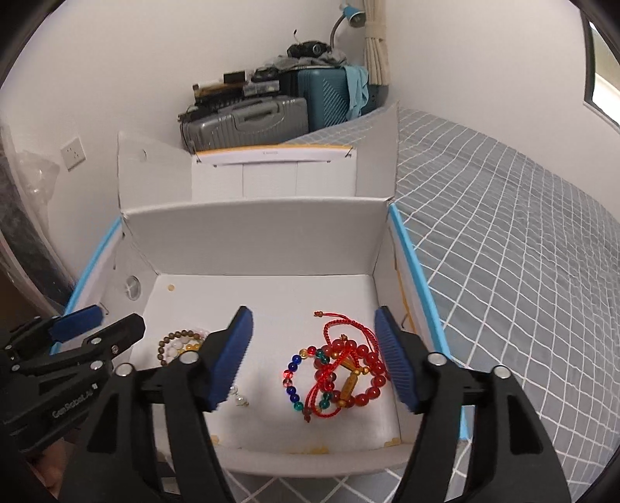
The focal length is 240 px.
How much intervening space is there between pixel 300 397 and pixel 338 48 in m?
1.44

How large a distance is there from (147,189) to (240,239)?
19.0 centimetres

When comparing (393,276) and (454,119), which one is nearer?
(393,276)

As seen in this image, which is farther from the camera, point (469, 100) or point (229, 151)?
point (469, 100)

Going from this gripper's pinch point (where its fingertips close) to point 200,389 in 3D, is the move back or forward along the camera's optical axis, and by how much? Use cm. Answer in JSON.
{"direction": "back", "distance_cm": 6.9}

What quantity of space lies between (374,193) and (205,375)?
11.98 inches

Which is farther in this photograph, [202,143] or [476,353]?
[202,143]

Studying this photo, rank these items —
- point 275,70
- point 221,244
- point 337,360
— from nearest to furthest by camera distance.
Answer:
point 337,360 < point 221,244 < point 275,70

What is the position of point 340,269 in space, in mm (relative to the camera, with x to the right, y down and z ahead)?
(31, 23, 314)

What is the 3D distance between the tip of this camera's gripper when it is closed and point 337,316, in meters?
0.15

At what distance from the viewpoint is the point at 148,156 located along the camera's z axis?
0.934ft

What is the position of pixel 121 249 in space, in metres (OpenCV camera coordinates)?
(-0.252, -0.004, 0.232)

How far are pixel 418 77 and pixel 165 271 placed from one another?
1.26m

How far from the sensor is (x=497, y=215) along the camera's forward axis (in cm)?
46.0

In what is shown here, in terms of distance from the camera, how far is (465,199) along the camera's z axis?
504 mm

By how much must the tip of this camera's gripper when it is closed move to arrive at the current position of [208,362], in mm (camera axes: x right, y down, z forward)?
(-39, 2, -58)

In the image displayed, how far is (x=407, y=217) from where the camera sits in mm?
437

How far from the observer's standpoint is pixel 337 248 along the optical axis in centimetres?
28.8

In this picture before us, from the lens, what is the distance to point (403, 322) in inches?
7.88

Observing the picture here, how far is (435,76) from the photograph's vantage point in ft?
2.58

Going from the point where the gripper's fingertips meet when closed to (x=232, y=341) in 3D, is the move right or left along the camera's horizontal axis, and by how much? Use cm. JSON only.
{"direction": "left", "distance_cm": 3.4}

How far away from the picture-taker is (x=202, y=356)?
0.240 feet

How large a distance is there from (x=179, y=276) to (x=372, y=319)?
0.28 metres

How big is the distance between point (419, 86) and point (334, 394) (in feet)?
4.12

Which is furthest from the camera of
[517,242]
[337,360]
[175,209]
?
[517,242]

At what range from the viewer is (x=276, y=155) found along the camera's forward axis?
17.46 inches

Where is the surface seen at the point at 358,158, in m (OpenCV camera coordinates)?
(0.082, -0.183, 0.436)
